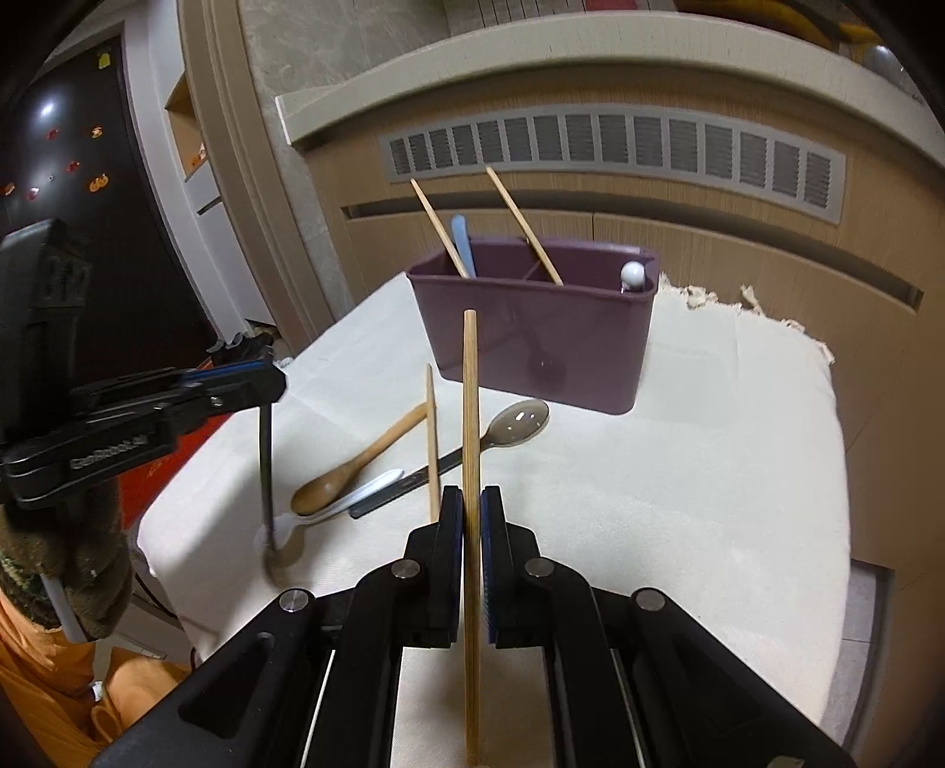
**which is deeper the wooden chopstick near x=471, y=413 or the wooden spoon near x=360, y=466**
the wooden spoon

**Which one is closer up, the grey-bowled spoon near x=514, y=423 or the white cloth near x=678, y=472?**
The white cloth is nearer the lens.

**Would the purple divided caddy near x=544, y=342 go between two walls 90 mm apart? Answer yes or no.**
No.

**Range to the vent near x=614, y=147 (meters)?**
Roughly 0.290 m.

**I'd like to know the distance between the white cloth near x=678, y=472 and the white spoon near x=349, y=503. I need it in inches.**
They're about 9.3 in apart.

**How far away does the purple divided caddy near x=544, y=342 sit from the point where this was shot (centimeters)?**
Maybe 25.2 cm.

